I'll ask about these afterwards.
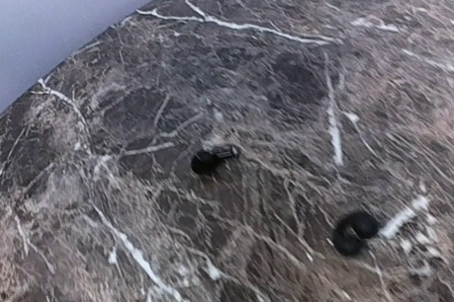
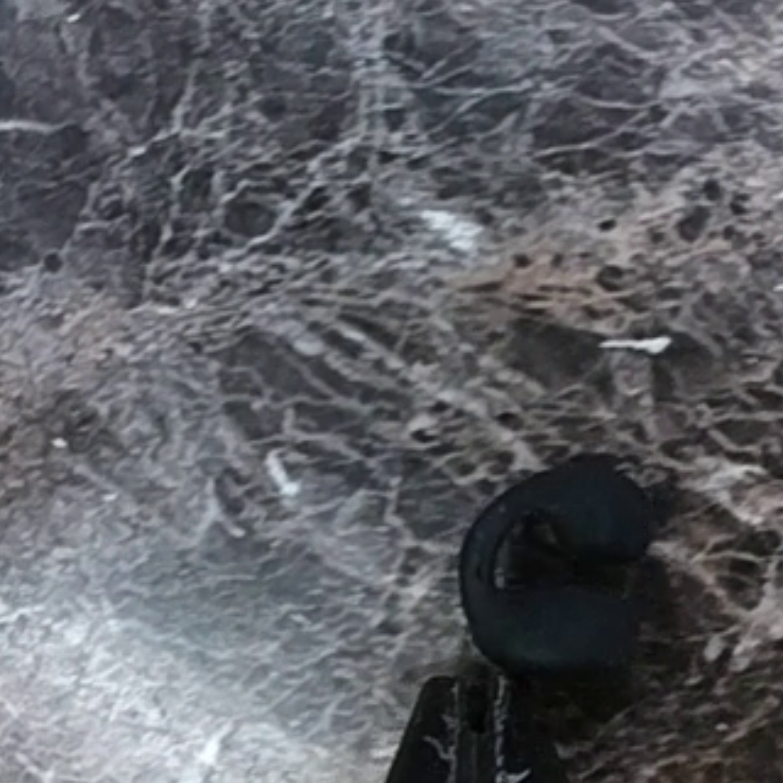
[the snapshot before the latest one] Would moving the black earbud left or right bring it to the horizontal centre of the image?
Left
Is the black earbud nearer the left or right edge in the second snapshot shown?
Right
